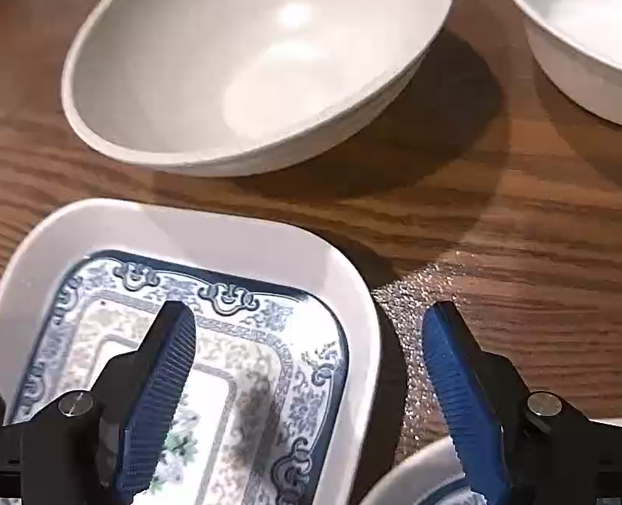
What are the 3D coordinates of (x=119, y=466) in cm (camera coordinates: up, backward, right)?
(-3.7, -7.1, -3.1)

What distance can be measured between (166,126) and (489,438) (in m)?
0.152

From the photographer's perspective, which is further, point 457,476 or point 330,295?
point 330,295

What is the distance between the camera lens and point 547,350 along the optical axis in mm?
129

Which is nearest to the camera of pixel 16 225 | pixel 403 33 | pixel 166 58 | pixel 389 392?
pixel 389 392

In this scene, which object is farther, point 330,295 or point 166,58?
point 166,58

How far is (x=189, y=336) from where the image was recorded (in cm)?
11.2

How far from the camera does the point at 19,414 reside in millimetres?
160

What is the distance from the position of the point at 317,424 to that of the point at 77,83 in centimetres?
13.8

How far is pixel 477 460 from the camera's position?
0.260ft

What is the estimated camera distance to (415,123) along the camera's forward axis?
17.4 centimetres

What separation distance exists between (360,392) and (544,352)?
2.19 inches

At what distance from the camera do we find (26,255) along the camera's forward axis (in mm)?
172

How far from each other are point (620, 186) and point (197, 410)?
6.35 inches

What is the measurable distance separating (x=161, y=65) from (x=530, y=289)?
0.538 feet

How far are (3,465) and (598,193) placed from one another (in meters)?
0.180

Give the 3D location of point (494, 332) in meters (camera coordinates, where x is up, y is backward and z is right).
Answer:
(-0.025, -0.136, 0.055)

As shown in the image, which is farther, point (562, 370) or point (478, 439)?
point (562, 370)

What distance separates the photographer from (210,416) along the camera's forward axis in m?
0.147

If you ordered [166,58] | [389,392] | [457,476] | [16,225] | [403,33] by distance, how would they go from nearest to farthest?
[457,476], [389,392], [403,33], [166,58], [16,225]

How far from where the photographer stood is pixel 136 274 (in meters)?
0.176

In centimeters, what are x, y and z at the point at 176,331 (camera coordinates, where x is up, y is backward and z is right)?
(-1.8, -10.3, -2.9)

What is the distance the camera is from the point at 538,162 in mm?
155
